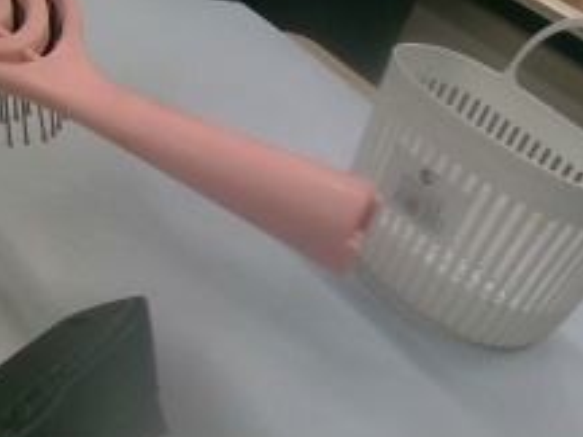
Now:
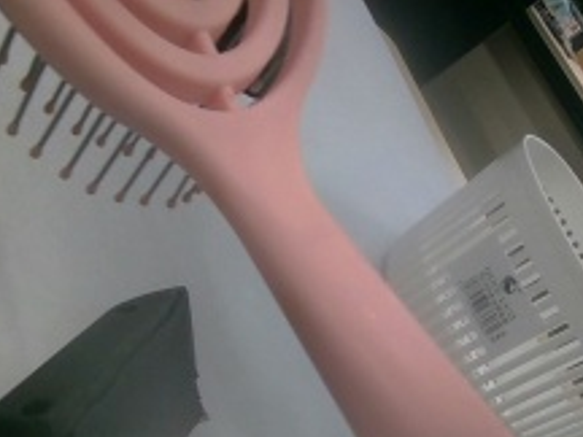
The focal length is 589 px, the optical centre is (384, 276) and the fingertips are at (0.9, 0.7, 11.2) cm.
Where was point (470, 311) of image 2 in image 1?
[410, 217]
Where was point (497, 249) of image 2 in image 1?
[405, 152]
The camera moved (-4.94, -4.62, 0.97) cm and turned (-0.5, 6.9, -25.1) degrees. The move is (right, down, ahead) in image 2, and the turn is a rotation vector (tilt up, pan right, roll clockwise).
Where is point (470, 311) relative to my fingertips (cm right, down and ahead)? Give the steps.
Same point in image 1: (410, 217)
Lens distortion: small
Without the rotation = (410, 217) rotated by (0.5, -6.9, 25.1) degrees = (365, 213)
Parallax in x = 365 - 470 = -105 px
Pixels from centre = 365 - 384 = -19 px
Depth = (focal length * move right - pixels from centre * move ahead) / parallax = (589 * (-4.94) - (-19) * 0.97) / (-105) = (-2909.66 - (-18.43)) / (-105) = -2891.23 / (-105) = 27.5 cm
Right of the camera = (x - centre x) * depth / focal length = (470 - 384) * 27.5 / 589 = 4.0 cm
Down from the camera = (y - centre y) * depth / focal length = (311 - 276) * 27.5 / 589 = 1.6 cm
From the fingertips = (right, down, depth) - fingertips = (4.0, 1.6, 27.5) - (0.9, 0.7, 11.2) = (3.1, 0.9, 16.3) cm
Between the fingers? no
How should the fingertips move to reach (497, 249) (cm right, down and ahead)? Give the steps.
Same point in image 1: (405, 152)
Lens distortion: small
Without the rotation = (405, 152) rotated by (0.5, -6.9, 25.1) degrees = (388, 152)
Parallax in x = 388 - 497 = -109 px
Pixels from centre = 388 - 384 = 4 px
Depth = (focal length * move right - pixels from centre * move ahead) / parallax = (589 * (-4.94) - 4 * 0.97) / (-109) = (-2909.66 - 3.88) / (-109) = -2913.54 / (-109) = 26.7 cm
Right of the camera = (x - centre x) * depth / focal length = (497 - 384) * 26.7 / 589 = 5.1 cm
Down from the camera = (y - centre y) * depth / focal length = (249 - 276) * 26.7 / 589 = -1.2 cm
From the fingertips = (right, down, depth) - fingertips = (5.1, -1.2, 26.7) - (0.9, 0.7, 11.2) = (4.2, -1.9, 15.5) cm
Between the fingers? no
